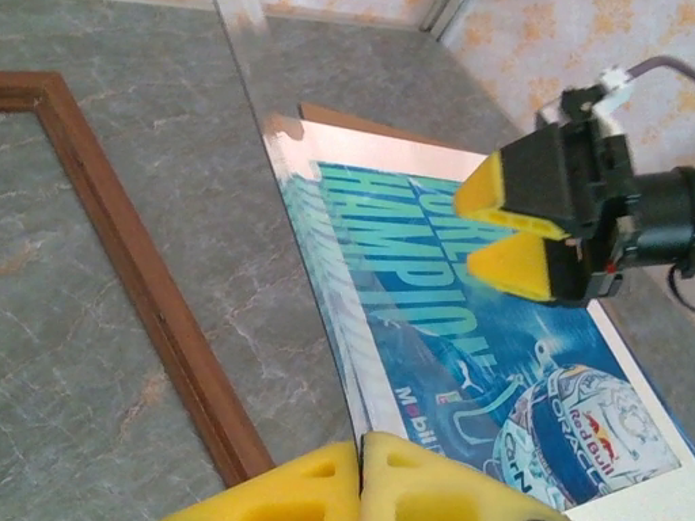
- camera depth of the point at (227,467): 26.3 cm
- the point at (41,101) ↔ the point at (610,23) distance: 62.6 cm
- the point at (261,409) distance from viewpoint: 29.6 cm
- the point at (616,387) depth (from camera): 44.9 cm
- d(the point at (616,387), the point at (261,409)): 32.0 cm
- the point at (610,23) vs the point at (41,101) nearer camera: the point at (41,101)
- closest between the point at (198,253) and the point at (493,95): the point at (198,253)
